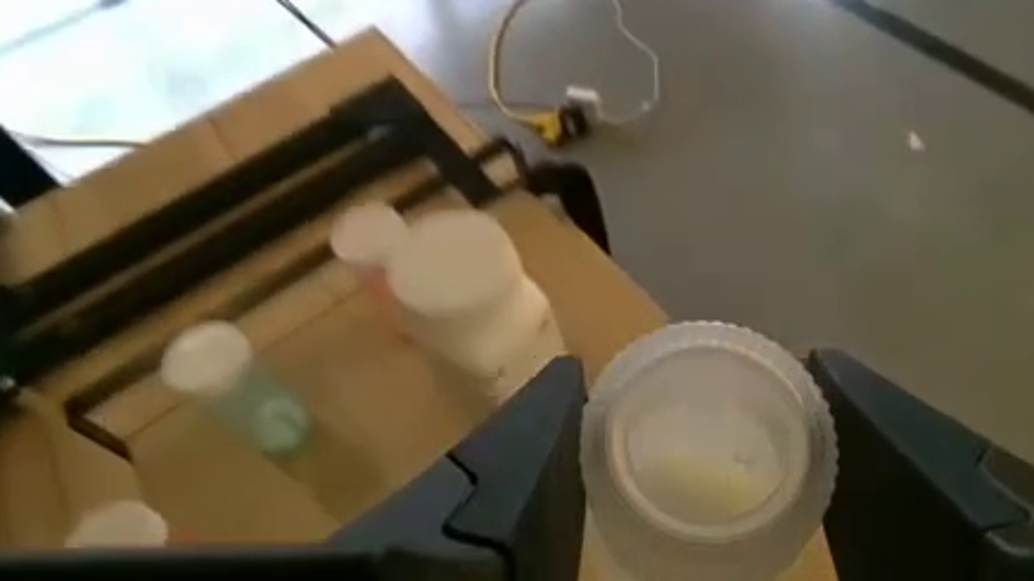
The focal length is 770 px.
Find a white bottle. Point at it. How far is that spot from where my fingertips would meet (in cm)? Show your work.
Where the fingertips would meet: at (701, 384), depth ≈ 10.9 cm
White bottle: at (473, 302), depth ≈ 23.2 cm
Forward = object depth - fingertip depth = 23.2 - 10.9 = 12.3 cm
Right of the fingertips ≈ -5.7 cm
Down from the fingertips ≈ -0.4 cm
Total distance = sqrt(forward^2 + right^2 + down^2) = sqrt(12.3^2 + (-5.7)^2 + (-0.4)^2) = 13.6 cm
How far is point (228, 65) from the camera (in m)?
2.152
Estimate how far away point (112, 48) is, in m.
2.263
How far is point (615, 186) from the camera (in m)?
1.701
